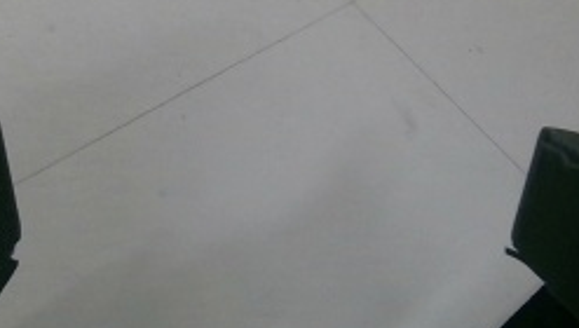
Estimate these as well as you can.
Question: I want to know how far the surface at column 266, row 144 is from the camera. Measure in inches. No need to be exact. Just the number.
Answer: 6

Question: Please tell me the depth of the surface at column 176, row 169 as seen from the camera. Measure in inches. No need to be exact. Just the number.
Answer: 6

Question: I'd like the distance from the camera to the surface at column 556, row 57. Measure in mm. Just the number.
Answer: 195

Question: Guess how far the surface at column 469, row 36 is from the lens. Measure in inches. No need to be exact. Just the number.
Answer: 8

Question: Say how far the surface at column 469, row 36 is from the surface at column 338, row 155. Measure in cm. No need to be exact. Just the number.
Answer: 7

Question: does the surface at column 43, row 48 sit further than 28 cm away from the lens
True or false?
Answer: false

